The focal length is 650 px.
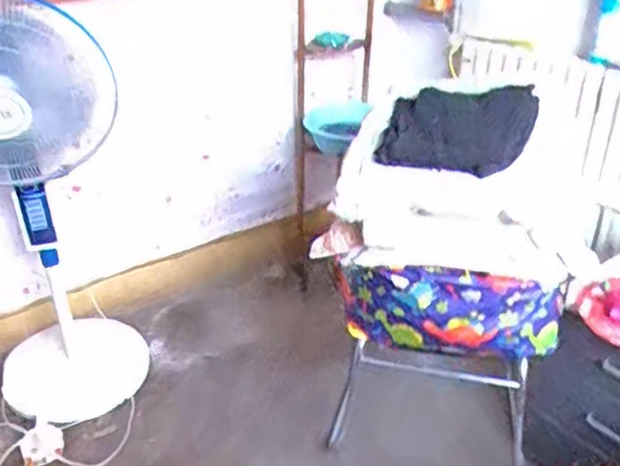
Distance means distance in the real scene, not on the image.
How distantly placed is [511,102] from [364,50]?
151.1cm

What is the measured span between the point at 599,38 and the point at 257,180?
1.438 metres

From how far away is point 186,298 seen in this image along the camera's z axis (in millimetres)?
2344

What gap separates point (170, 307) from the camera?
239.0 centimetres

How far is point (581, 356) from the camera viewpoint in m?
1.562

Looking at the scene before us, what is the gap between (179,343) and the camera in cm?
219.4

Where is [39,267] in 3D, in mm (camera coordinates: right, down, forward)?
(-827, 106, 2004)

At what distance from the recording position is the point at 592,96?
6.950 feet

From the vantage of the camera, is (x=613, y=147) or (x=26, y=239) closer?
(x=26, y=239)

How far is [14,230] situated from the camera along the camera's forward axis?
1809 mm

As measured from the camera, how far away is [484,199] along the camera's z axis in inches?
53.29

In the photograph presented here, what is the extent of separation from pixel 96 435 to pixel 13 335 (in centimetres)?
47.1

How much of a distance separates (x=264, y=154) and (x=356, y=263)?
1493 mm

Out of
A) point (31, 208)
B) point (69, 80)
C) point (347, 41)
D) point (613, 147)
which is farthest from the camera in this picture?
point (347, 41)

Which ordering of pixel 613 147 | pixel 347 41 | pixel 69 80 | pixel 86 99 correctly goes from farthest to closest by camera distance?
pixel 347 41 → pixel 613 147 → pixel 86 99 → pixel 69 80

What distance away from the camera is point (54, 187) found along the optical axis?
1884 mm

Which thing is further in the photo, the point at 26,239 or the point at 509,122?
the point at 26,239

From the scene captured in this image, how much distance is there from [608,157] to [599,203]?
0.490 feet

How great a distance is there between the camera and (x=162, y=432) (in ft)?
6.095

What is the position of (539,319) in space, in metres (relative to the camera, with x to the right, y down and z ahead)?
(0.508, 0.191, 1.446)

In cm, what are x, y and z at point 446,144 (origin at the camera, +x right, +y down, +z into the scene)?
(30.1, -19.6, 144.6)

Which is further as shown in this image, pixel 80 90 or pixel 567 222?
pixel 567 222

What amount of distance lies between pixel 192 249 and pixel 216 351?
1.482ft
